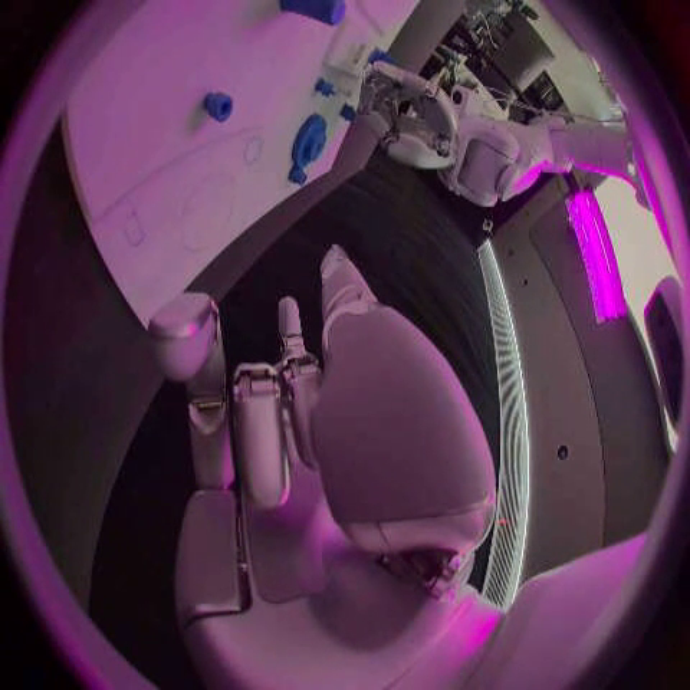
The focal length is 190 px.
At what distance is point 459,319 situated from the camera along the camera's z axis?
3.895ft

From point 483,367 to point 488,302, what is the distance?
2.712ft

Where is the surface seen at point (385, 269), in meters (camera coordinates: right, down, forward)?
(0.254, -0.325, 1.004)

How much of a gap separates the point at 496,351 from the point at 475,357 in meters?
0.417

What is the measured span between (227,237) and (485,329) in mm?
1792

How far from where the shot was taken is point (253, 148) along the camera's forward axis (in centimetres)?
13.3

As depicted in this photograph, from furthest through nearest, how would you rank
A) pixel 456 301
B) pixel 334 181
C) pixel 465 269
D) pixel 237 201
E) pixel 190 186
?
pixel 465 269, pixel 456 301, pixel 334 181, pixel 237 201, pixel 190 186

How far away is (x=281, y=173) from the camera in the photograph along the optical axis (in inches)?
7.94

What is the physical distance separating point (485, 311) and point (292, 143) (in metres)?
1.941

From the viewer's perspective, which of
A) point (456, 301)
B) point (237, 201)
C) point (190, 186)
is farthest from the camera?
point (456, 301)

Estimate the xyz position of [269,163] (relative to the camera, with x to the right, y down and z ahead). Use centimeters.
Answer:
(-7.6, -15.8, 16.8)

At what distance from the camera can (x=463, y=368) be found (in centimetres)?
102.8

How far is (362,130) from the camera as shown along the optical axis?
35.3cm

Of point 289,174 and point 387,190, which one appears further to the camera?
point 387,190

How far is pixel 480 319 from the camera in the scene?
4.528 feet

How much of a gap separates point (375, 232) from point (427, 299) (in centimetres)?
45.4

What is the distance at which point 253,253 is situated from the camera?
0.949ft

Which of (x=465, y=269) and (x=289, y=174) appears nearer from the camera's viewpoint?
(x=289, y=174)

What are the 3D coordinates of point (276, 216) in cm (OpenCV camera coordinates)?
(-10.4, -17.2, 28.8)

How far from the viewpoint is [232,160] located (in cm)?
12.0

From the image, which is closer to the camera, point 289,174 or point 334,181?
point 289,174

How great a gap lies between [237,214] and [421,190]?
244.9 cm

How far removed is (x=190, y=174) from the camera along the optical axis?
91 millimetres
